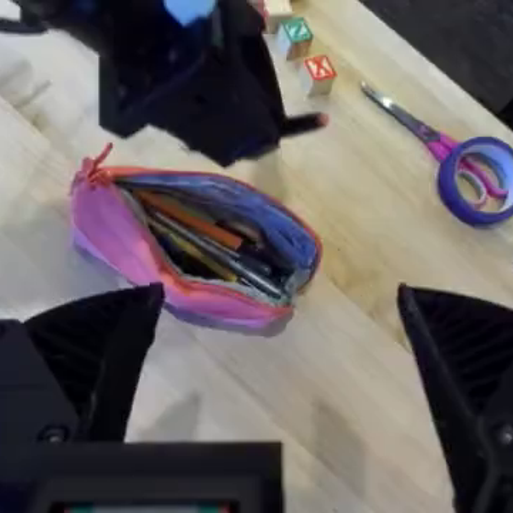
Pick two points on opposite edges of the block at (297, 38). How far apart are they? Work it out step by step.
Real size ≈ 4.0 cm
Edges: (277, 38), (312, 38)
Apparent size = 312 − 277 = 35 px
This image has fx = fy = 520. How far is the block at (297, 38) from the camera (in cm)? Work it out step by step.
Distance from the camera = focal length × real size ÷ apparent size = 520 × 4.0 ÷ 35 = 59.4 cm
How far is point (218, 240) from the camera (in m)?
0.476
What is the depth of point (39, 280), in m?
0.466
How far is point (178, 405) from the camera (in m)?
0.455
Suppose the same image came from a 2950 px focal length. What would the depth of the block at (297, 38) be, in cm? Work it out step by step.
Distance from the camera = focal length × real size ÷ apparent size = 2950 × 4.0 ÷ 35 = 337.1 cm
